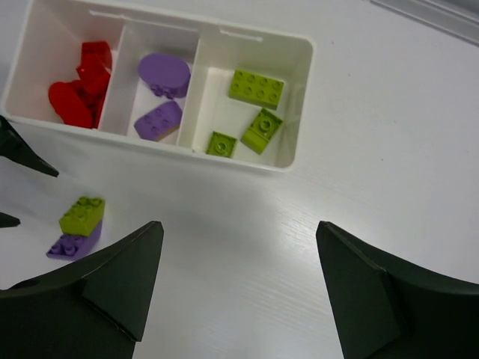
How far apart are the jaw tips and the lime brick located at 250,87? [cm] It's 25.5 cm.
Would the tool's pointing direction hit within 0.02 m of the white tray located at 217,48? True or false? false
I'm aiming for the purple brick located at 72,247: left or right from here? Left for the purple brick located at 72,247.
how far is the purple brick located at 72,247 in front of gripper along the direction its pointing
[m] 0.080 m from the fingertips.
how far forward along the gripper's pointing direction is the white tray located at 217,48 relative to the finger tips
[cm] Approx. 26.0 cm.
